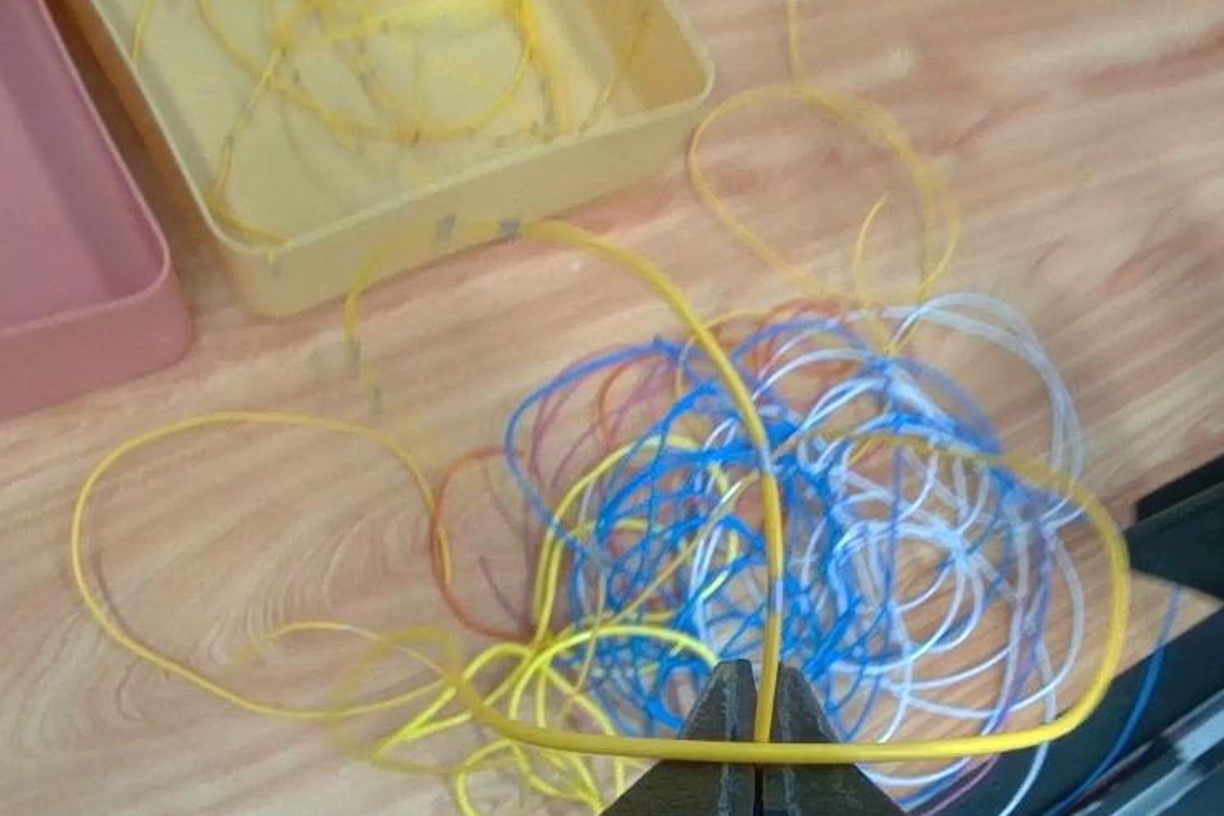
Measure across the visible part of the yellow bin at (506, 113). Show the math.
Real size: about 18.1 cm
Edge pixels: (144, 134), (687, 134)
Size in the image = 687 - 144 = 543 px
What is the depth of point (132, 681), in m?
0.340
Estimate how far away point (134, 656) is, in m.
0.342
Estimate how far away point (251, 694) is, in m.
0.352
